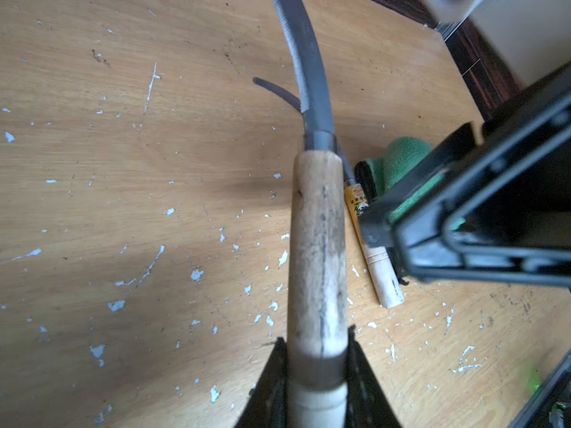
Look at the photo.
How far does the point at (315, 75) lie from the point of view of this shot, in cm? around 9.9 centimeters
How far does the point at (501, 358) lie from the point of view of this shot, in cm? around 27.9 centimeters
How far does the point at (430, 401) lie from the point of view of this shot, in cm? around 22.5 centimeters
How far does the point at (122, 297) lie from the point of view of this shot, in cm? around 17.5 centimeters
